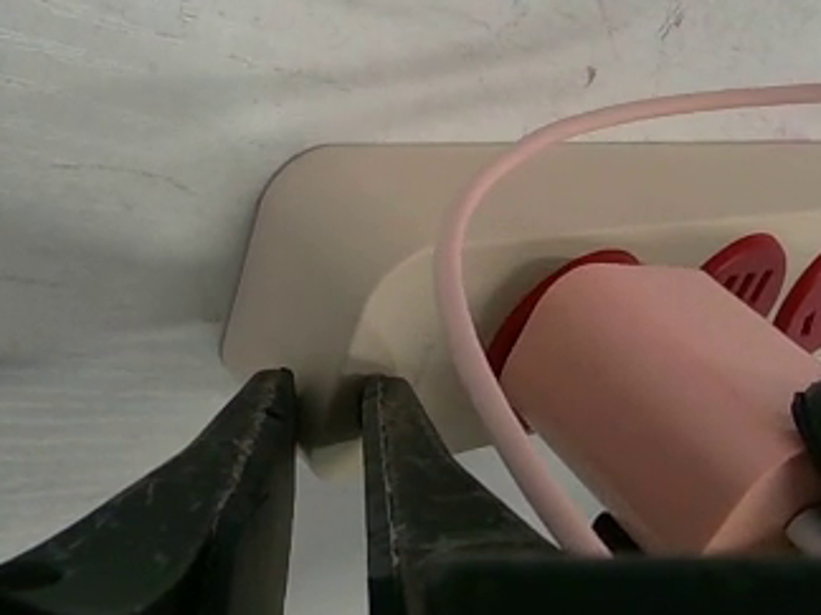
What distance is there between the pink plug at x=657, y=383 and the beige power strip at x=338, y=299?
A) 47 mm
B) 26 mm
Answer:
A
How much jaw opening does the pink plug at x=657, y=383 require?
A) 91 mm
B) 168 mm
C) 49 mm
D) 27 mm
Answer:
C
What distance is the pink plug at x=657, y=383 from the camera at?
A) 263 mm
B) 140 mm
Answer:
B
